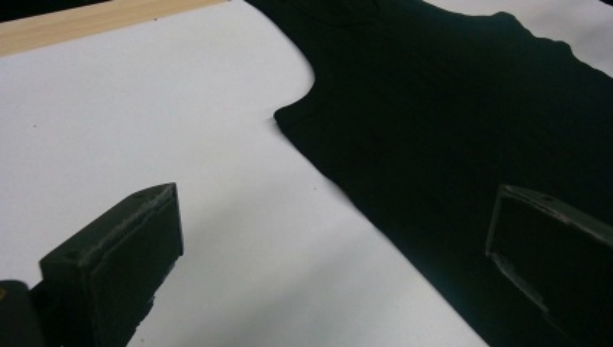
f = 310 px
**Say the depth of the point at (328, 117). No need to be exact. Answer in a sentence.**
Measured from the camera, the point at (328, 117) is 10in away.

**Say the depth of the point at (427, 234). No need to be exact. Answer in a sentence.**
Measured from the camera, the point at (427, 234) is 8in away.

**Say the depth of the point at (535, 230). No need to be exact. Answer in a sentence.**
Measured from the camera, the point at (535, 230) is 3in away.

**Say the depth of the point at (51, 204). No need to be exact. Answer in a sentence.**
Measured from the camera, the point at (51, 204) is 8in away.

